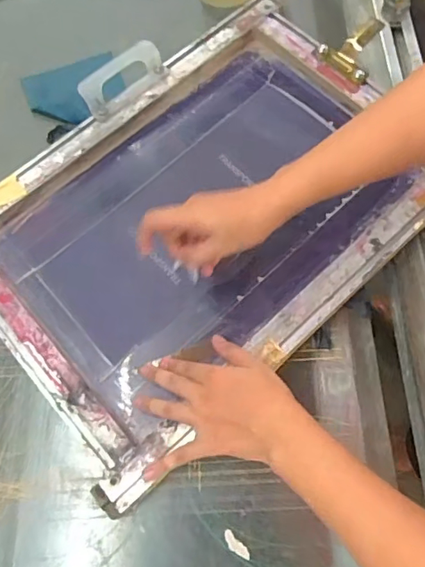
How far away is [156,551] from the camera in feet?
1.693

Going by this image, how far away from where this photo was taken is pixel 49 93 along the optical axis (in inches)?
28.03

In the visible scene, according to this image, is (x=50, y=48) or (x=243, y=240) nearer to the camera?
(x=243, y=240)

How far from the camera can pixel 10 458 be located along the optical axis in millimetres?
552

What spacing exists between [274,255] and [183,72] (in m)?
0.281

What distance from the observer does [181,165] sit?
25.56 inches

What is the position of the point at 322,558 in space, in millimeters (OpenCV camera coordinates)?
(108, 268, 504)

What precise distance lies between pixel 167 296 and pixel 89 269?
3.90 inches

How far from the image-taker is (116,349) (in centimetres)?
58.5

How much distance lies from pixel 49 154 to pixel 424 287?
0.494m

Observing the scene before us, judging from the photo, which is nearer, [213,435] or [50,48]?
[213,435]

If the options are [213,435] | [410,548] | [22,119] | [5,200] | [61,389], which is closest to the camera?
[410,548]

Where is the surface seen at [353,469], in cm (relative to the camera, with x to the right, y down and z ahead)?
(11.3, 14.7, 40.6)

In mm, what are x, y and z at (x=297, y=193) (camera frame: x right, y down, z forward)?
(77, -82, 453)

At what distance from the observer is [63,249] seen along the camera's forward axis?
62.3 centimetres

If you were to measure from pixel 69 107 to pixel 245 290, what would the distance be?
36.2 centimetres

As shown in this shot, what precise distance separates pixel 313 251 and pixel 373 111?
228 mm

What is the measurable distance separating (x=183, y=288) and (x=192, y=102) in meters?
0.259

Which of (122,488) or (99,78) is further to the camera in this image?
(99,78)

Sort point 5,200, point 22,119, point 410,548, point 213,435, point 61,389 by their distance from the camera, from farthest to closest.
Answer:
point 22,119 > point 5,200 > point 61,389 > point 213,435 > point 410,548

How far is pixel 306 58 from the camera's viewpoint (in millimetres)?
665

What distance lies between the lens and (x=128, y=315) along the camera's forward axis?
59.8 centimetres

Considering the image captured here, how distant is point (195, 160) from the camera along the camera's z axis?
65.1cm
